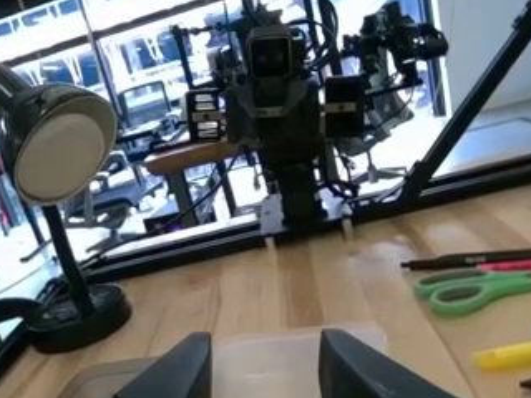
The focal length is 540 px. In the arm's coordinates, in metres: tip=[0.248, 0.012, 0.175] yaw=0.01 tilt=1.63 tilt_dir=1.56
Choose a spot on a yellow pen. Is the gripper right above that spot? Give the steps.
Yellow pen: at (523, 355)
Going straight down, the gripper lands: below the picture
Offset right in the picture ≈ 0.164 m
Offset up in the picture ≈ 0.241 m
Picture right, in the arm's axes = (cos(yaw), sin(yaw)) = (cos(0.01), sin(0.01)) = (1.000, 0.010)
Picture up, in the arm's axes = (-sin(yaw), cos(yaw)) = (-0.010, 1.000)
Move = offset right × picture right + offset up × picture up = 0.164 × (1.000, 0.010) + 0.241 × (-0.010, 1.000) = (0.162, 0.243) m
Goal = tip + move = (0.248, 0.012) + (0.162, 0.243) = (0.410, 0.255) m
Length of the move = √(0.162² + 0.243²) = 0.292 m
Lined up (within 0.02 m)? 0.292 ≥ 0.02, so no
